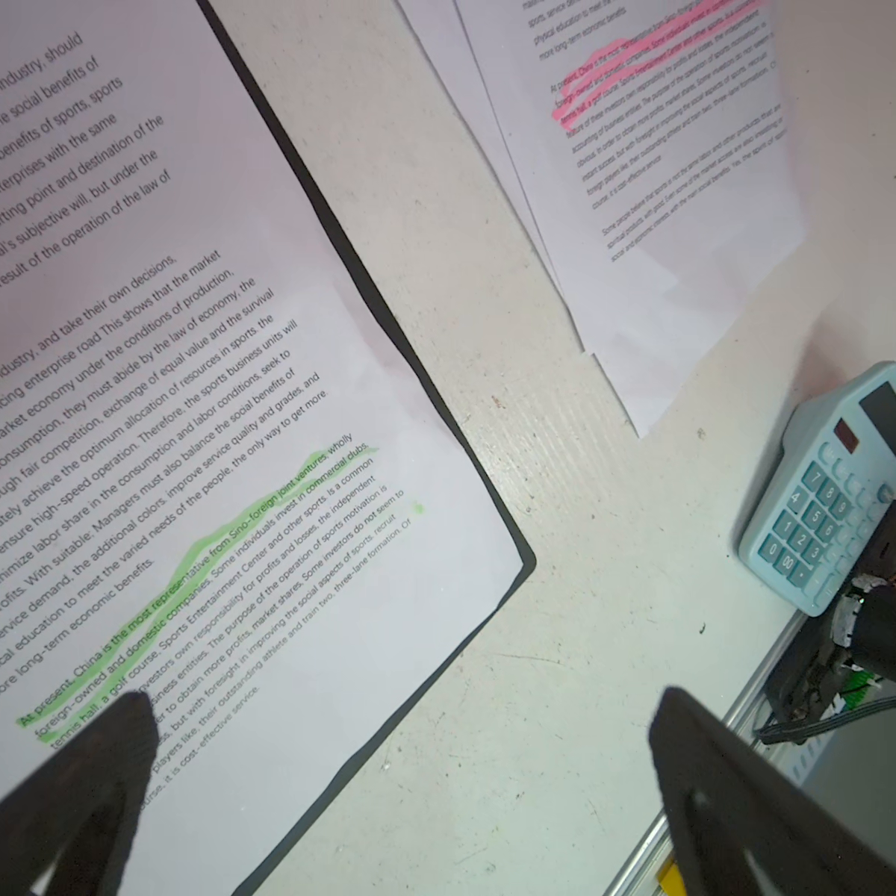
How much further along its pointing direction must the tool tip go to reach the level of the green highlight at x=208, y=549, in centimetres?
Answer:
8.7 cm
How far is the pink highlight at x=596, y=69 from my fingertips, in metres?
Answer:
0.271 m
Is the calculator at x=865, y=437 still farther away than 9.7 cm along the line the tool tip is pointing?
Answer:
Yep
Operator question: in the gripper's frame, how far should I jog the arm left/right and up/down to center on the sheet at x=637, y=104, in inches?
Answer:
Right by 4.8 in, then up by 4.6 in
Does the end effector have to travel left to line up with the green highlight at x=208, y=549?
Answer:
Yep
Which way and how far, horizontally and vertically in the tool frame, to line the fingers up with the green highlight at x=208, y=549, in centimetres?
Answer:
Left by 6.6 cm, then down by 2.8 cm
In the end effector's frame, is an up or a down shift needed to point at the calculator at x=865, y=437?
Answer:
Down
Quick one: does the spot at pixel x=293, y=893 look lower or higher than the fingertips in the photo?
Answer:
Lower
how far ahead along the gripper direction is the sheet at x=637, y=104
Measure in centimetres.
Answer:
22.6 cm
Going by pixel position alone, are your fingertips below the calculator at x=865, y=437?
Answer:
Yep
